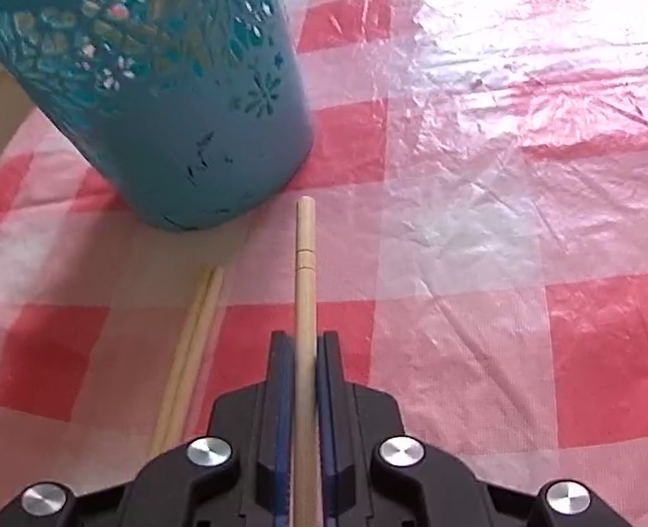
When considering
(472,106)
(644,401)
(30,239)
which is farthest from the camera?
(30,239)

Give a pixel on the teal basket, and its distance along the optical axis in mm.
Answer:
(148, 22), 146 mm

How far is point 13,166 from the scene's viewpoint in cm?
31.1

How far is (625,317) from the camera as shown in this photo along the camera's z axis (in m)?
0.145

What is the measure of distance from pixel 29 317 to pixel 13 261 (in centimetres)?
4.8

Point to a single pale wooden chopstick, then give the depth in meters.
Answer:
[304, 299], 0.138 meters

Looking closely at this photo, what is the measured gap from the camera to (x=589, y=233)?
166 millimetres

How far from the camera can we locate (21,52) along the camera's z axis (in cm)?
14.5

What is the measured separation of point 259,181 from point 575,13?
0.623ft

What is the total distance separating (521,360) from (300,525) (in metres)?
0.081

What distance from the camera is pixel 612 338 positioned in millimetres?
143

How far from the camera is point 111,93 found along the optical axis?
161 mm

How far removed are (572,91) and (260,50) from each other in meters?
0.136

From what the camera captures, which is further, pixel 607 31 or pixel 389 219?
pixel 607 31

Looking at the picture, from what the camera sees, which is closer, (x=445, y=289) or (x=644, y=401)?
(x=644, y=401)

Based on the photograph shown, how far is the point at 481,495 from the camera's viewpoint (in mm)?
71

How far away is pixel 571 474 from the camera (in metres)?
0.124

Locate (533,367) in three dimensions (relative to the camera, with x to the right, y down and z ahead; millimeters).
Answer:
(62, 31, 147)

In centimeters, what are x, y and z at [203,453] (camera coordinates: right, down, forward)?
(-1.9, 3.1, 8.1)
